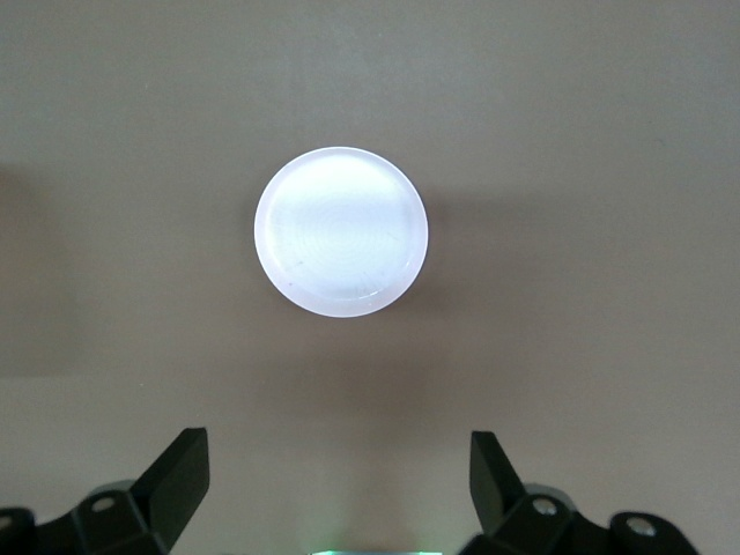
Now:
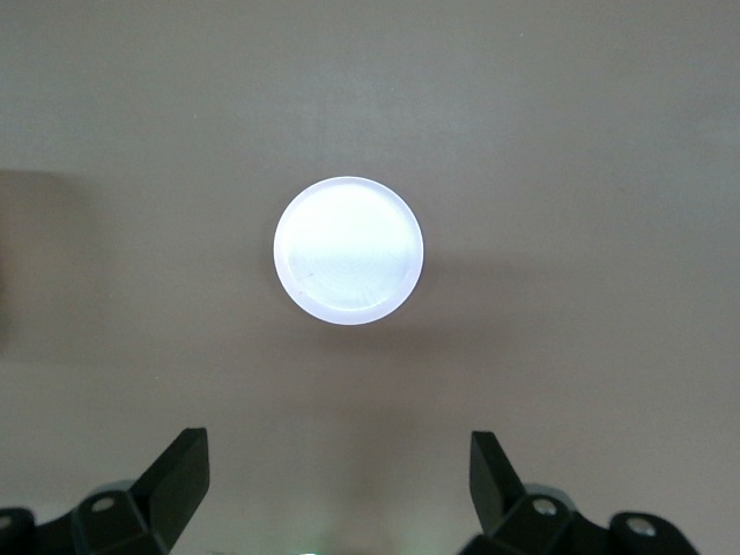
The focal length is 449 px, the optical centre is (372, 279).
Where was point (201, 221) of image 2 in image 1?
[170, 209]
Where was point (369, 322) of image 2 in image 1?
[370, 312]
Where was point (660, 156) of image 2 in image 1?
[709, 96]
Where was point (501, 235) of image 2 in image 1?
[517, 204]
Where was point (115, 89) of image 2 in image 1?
[46, 57]
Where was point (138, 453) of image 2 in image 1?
[133, 461]
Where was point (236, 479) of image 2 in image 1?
[240, 481]
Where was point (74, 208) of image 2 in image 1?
[23, 204]
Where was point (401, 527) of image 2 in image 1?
[419, 520]
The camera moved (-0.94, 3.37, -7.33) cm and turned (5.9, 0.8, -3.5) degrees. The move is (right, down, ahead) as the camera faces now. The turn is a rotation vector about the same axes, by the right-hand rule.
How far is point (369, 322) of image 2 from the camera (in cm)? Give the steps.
Match in image 1: (370, 312)
Lens distortion: small
Corrected for the turn = (370, 312) rotated by (-5.9, -0.8, 3.5) degrees = (360, 359)
Parallax in y = 359 - 322 = 37 px
Pixels from centre = 359 - 279 = 80 px
Depth = (focal length * move down - pixels from centre * move ahead) / parallax = (449 * 3.37 - 80 * (-7.33)) / 37 = (1513.13 - (-586.4)) / 37 = 2099.53 / 37 = 56.7 cm
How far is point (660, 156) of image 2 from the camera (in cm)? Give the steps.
Match in image 1: (709, 96)
Lens distortion: small
Corrected for the turn = (709, 96) rotated by (-5.9, -0.8, 3.5) degrees = (697, 169)
Parallax in x = 697 - 660 = 37 px
Pixels from centre = 697 - 372 = 325 px
Depth = (focal length * move right - pixels from centre * move ahead) / parallax = (449 * (-0.94) - 325 * (-7.33)) / 37 = (-422.06 - (-2382.25)) / 37 = 1960.19 / 37 = 53.0 cm
